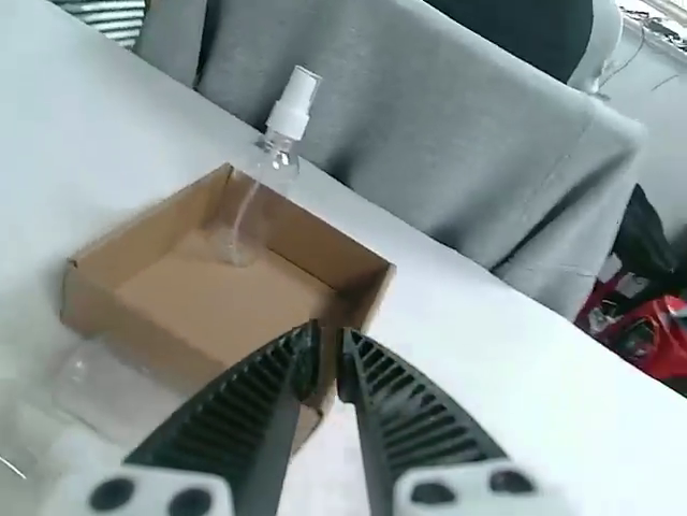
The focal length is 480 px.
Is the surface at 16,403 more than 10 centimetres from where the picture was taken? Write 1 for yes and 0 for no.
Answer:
1
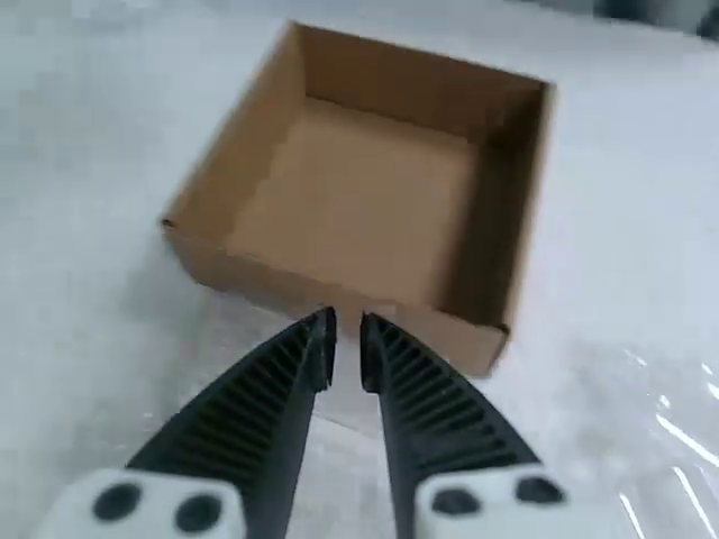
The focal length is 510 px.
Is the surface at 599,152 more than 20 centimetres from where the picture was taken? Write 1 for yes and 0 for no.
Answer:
1
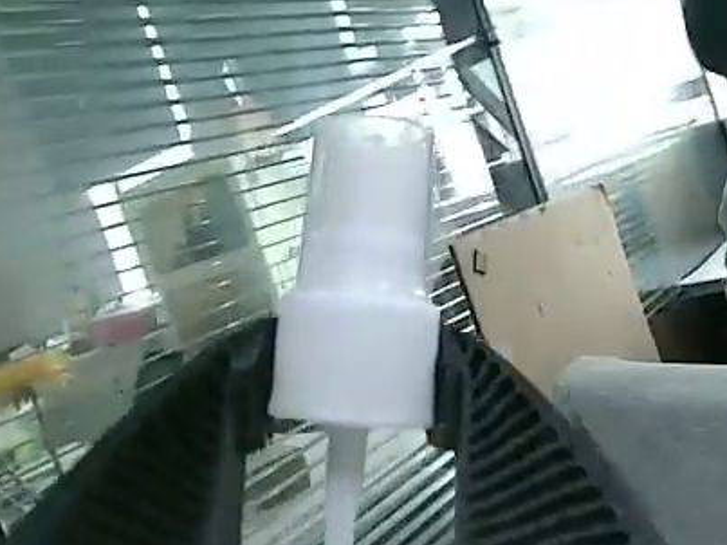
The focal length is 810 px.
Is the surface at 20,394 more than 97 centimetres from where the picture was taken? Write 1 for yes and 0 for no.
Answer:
0
